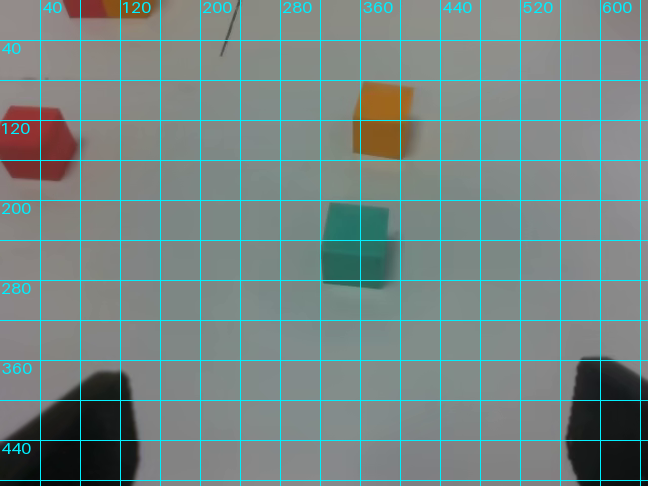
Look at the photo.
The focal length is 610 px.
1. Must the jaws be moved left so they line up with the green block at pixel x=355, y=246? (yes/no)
no
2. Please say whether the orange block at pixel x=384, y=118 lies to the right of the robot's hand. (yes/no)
yes
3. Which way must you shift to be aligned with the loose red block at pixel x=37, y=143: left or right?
left
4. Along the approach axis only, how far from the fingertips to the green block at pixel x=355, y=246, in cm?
25.8 cm
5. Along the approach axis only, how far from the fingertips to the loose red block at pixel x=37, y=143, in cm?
34.9 cm
